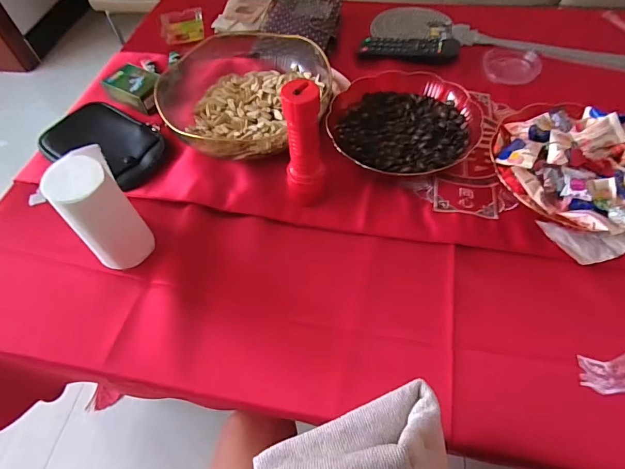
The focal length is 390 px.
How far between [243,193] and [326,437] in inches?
12.31

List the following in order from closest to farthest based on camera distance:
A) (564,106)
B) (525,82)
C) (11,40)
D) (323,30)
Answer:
1. (564,106)
2. (525,82)
3. (323,30)
4. (11,40)

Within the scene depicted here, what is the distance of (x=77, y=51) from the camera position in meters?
1.266

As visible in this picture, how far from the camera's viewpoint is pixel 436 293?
0.436 metres

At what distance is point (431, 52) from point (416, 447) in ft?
1.867

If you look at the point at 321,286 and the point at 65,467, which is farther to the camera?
the point at 65,467

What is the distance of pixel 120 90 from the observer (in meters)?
0.614

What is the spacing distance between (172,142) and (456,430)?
0.498 metres

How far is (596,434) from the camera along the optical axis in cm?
33.4

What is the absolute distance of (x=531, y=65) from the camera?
1.941ft

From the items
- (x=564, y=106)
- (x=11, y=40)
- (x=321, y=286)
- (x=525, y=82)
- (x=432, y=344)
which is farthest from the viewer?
(x=11, y=40)

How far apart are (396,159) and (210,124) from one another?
27.2cm

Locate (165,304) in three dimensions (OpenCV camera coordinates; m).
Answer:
(-0.166, 0.079, 0.443)

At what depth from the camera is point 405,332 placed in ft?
1.379

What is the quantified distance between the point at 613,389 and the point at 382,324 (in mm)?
204

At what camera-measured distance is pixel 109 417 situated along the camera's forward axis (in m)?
0.779

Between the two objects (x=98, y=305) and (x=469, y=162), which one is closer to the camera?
(x=98, y=305)

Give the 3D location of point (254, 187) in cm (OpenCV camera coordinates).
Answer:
(-7.8, -6.2, 52.5)

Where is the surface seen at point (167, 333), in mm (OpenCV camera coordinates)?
(-156, 107, 423)

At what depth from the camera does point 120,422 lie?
76.9 cm

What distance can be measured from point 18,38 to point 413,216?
53.92 inches

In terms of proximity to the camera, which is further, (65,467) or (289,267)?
(65,467)

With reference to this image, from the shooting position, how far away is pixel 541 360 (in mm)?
376
